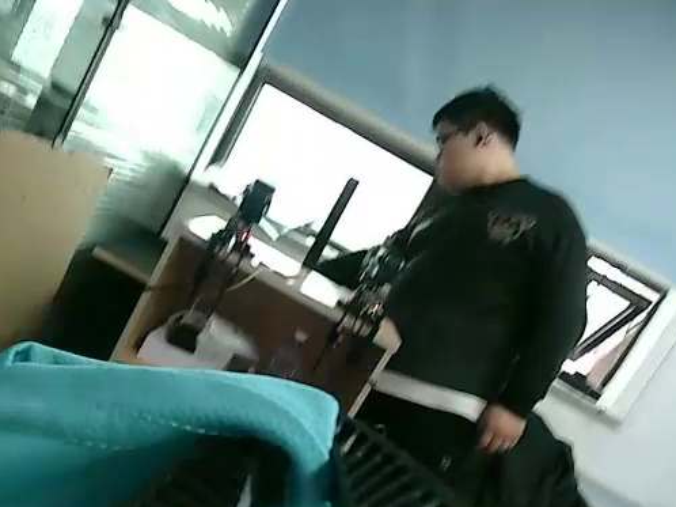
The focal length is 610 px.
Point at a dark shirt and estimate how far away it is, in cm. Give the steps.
Position in the image: (485, 305)
Opposite edges: (452, 388), (524, 178)
Size in the image = sqrt((524 - 452)**2 + (388 - 178)**2) = 222 px
True size ~ 51.4 cm
Distance = focal length * true size / size in the image = 610 * 51.4 / 222 = 141.2 cm
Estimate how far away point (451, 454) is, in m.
1.491
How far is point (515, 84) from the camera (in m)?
2.351
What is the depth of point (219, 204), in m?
2.602
